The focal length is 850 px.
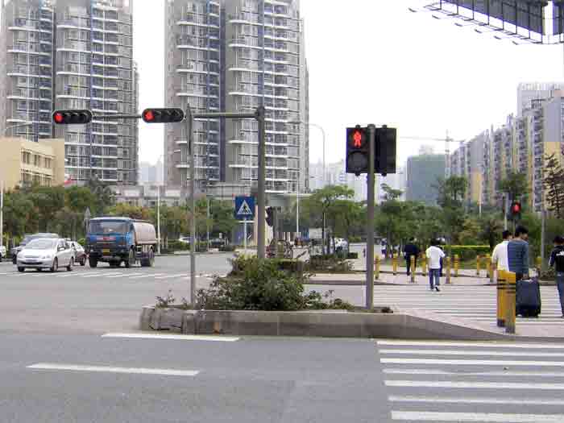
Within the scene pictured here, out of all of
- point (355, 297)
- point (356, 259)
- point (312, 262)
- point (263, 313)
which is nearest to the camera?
point (263, 313)

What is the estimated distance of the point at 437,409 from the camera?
8.18 m

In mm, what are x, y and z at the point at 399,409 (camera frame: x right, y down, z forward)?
(1127, 1906, 8148)

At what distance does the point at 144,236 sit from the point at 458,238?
23130 mm

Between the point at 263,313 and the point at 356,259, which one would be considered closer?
the point at 263,313

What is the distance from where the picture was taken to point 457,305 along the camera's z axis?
21.0 m

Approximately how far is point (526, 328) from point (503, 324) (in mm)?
395

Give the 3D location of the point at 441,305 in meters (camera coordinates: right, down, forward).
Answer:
(3.92, 2.32, 20.86)

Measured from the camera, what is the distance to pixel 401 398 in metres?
8.74

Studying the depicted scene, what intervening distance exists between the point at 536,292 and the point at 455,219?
45.2 meters

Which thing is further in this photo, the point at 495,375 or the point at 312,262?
the point at 312,262

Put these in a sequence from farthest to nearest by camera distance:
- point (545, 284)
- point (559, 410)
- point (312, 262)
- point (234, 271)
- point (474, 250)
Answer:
point (474, 250), point (312, 262), point (545, 284), point (234, 271), point (559, 410)

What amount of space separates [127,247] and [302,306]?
30.8 metres

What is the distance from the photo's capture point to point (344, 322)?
13.8m

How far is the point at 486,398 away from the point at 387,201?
56274 millimetres

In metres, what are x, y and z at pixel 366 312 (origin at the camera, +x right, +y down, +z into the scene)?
(1.41, 1.68, 14.17)

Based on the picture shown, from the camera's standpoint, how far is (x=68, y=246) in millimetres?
39875

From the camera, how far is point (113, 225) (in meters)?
44.3

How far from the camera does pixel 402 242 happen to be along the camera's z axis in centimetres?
6531

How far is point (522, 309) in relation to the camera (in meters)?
17.2

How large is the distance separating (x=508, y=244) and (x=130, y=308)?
8.49 m

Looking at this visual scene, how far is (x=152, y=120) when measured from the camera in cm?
2364

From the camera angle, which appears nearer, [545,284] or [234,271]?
[234,271]
